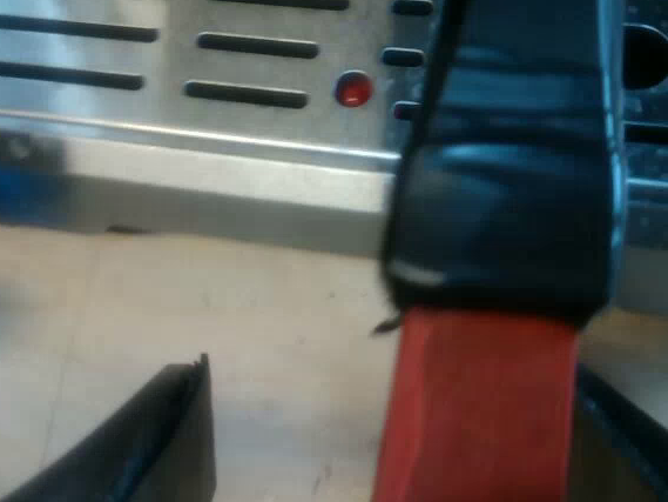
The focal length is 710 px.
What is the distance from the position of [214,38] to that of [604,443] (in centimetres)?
17.3

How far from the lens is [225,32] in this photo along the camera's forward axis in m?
0.221

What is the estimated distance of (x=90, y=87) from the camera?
0.222 metres

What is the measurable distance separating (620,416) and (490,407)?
24 millimetres

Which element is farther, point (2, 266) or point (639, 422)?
point (2, 266)

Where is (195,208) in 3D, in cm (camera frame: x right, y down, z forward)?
(-4.1, -1.3, 21.5)

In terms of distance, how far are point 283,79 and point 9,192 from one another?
0.304 feet

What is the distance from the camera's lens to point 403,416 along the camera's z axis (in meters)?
0.081

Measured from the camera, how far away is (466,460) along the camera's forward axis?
78 millimetres

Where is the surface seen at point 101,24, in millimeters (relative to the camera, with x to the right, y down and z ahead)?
(-72, -70, 228)

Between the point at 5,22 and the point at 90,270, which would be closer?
the point at 5,22

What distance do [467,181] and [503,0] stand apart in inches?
1.05

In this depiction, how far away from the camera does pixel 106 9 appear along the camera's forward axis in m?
0.229

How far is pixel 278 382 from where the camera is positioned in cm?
24.2

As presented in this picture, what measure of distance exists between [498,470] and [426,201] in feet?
0.104

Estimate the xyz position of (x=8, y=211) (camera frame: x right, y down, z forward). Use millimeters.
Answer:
(-105, -13, 238)

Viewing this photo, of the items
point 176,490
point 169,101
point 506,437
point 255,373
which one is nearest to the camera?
point 506,437

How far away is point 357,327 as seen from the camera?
24.3 cm

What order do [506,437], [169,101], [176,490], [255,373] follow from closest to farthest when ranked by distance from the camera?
[506,437], [176,490], [169,101], [255,373]

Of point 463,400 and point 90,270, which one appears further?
point 90,270

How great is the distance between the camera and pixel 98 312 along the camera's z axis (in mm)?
261

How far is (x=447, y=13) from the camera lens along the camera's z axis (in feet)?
0.321
